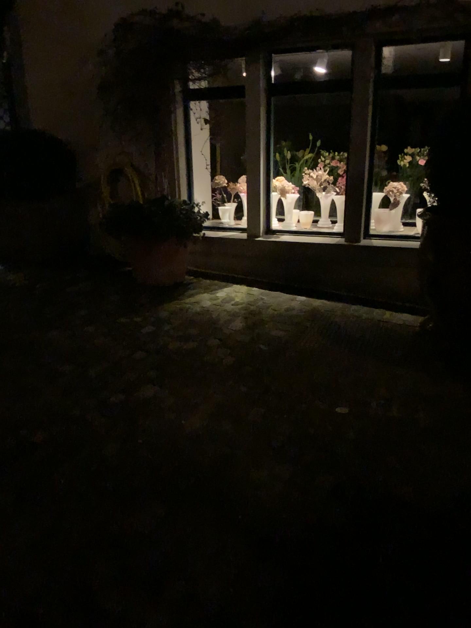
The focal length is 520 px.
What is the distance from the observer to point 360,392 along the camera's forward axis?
267cm

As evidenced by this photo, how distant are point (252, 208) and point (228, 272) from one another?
0.57 metres

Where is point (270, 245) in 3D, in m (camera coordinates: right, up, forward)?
(0.29, 0.51, 4.30)

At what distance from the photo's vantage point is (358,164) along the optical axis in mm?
3879

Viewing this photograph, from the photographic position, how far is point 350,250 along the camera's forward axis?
4.05 meters

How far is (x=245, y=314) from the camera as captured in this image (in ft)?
12.0

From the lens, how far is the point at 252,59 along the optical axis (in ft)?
12.8

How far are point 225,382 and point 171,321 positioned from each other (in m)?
0.92

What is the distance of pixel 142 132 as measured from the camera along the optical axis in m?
4.27

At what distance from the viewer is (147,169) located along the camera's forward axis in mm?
4527

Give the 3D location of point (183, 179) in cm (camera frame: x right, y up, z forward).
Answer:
(-43, 110, 448)

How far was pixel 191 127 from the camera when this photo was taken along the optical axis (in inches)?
156

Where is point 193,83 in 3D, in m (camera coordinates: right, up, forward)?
(-0.30, 1.67, 3.89)

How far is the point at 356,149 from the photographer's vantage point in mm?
3859
